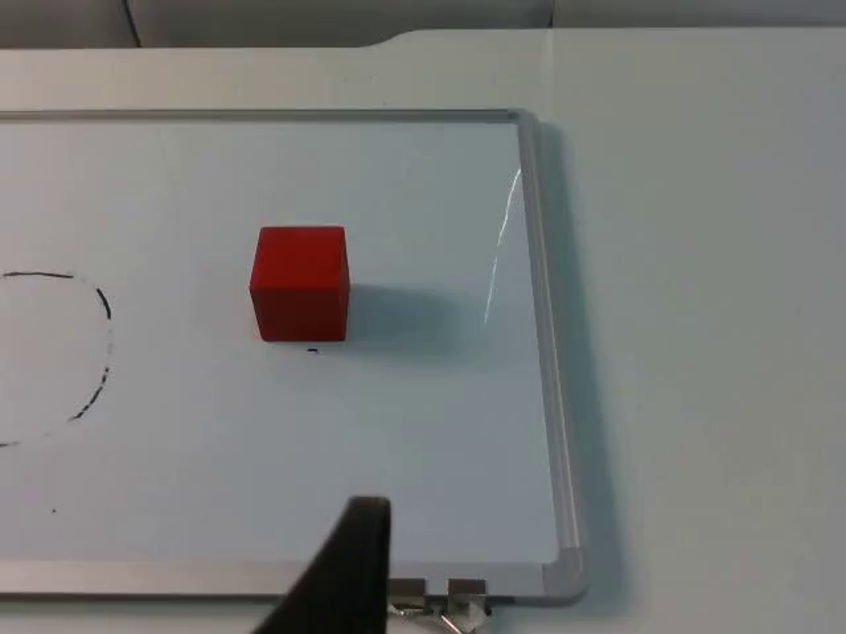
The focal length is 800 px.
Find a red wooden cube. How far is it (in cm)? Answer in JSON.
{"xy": [300, 284], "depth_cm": 43.9}
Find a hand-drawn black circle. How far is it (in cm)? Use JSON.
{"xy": [93, 344], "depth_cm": 48.0}
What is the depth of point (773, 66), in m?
0.664
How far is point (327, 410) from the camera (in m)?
0.448
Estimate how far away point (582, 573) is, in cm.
38.6
